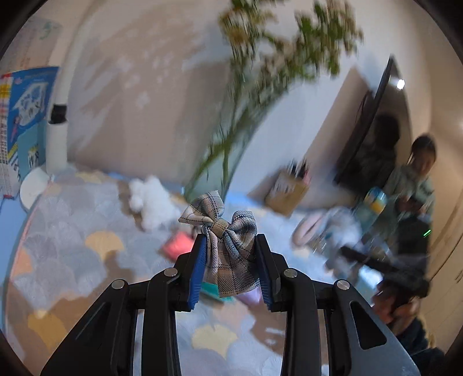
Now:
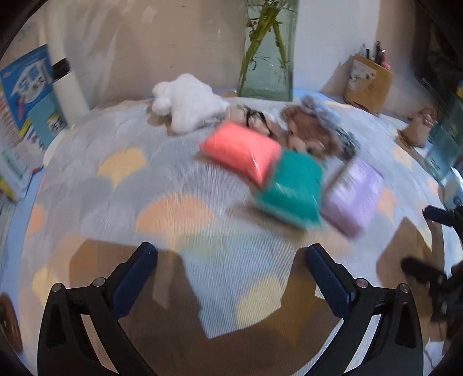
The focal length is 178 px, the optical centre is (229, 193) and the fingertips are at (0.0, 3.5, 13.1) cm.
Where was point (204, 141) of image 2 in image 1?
[165, 242]
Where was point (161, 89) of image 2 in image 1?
[136, 188]
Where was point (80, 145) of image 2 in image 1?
[65, 208]
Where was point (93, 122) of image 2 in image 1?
[74, 188]
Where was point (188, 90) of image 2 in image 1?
[156, 199]
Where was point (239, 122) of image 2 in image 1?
[188, 234]
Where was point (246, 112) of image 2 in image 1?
[192, 227]
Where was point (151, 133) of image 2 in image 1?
[124, 222]
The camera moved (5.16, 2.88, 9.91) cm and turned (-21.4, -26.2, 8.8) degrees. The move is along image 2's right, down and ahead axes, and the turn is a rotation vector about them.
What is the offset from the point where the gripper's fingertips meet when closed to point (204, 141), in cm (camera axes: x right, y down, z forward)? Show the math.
Same point in image 1: (165, 242)
Lens distortion: too large to triangulate
Depth by eye ≈ 14.1 cm
Right of the camera ≈ -2.0 cm
Down from the camera ≈ -4.3 cm
From the fingertips = (right, down, depth) − fingertips = (-2.0, -4.3, 14.1) − (0.0, 3.5, 13.1) = (-2.0, -7.8, 1.0) cm
Would closing now pinch that exact spot? no
